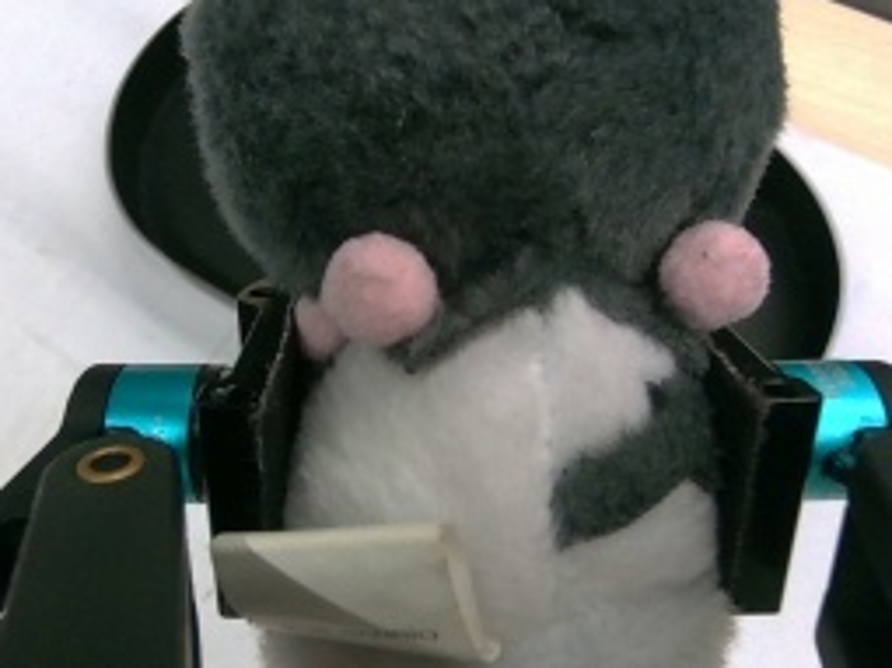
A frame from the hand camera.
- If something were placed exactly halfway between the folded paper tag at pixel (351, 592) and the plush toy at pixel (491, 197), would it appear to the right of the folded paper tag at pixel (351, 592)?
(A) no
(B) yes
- B
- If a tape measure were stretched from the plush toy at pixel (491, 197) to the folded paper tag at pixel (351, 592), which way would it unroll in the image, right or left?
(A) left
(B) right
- A
